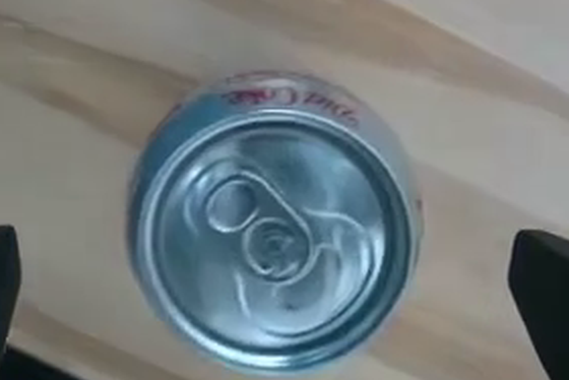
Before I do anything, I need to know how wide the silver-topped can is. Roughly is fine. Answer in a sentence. The silver-topped can measures 6 centimetres across.
